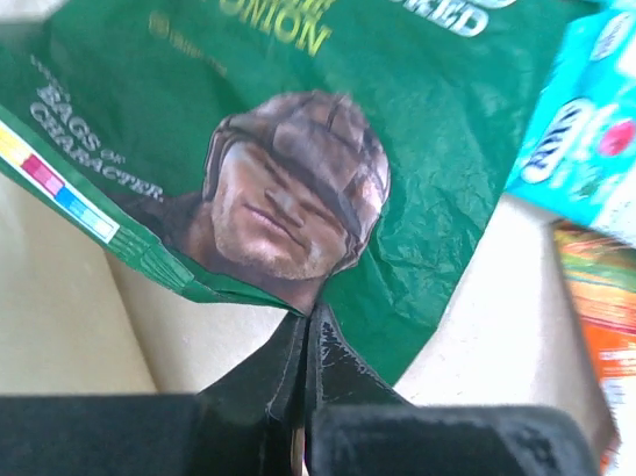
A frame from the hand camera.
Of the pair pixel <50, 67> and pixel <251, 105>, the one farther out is pixel <251, 105>.
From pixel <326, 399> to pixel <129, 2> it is 18.5 centimeters.
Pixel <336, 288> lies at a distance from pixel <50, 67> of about 12.4 centimeters.
